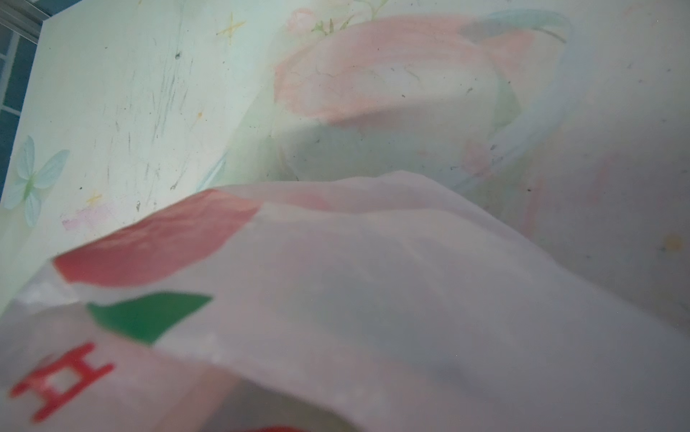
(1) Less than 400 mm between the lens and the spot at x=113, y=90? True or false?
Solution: True.
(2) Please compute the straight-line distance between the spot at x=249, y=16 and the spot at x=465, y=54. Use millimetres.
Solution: Around 183 mm.
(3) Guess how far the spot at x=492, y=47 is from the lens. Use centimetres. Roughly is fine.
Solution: That's 14 cm.
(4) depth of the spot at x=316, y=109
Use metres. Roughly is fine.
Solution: About 0.17 m from the camera.
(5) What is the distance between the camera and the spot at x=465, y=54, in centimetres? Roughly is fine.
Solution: 15 cm from the camera.
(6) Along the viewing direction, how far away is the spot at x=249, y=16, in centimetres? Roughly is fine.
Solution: Looks like 21 cm.
